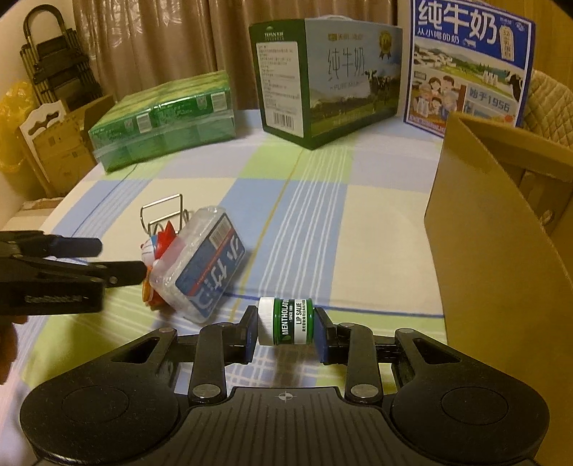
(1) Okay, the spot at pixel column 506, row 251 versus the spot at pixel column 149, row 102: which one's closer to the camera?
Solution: the spot at pixel column 506, row 251
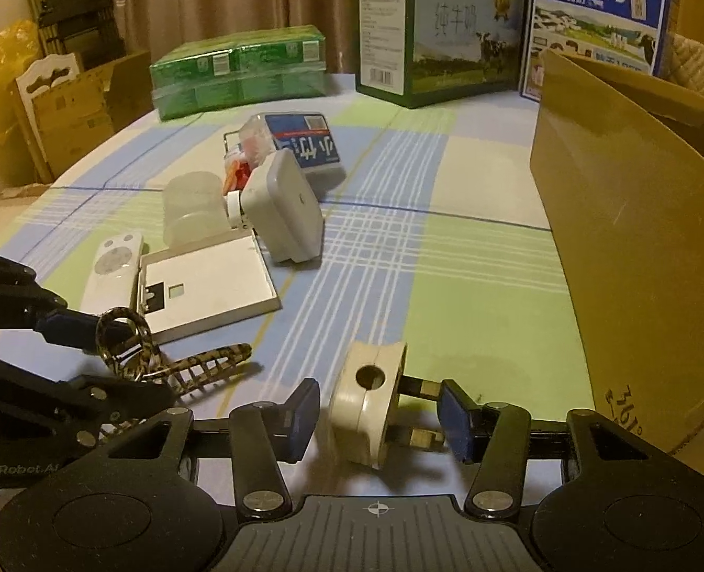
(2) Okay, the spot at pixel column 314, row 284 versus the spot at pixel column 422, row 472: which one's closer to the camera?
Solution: the spot at pixel column 422, row 472
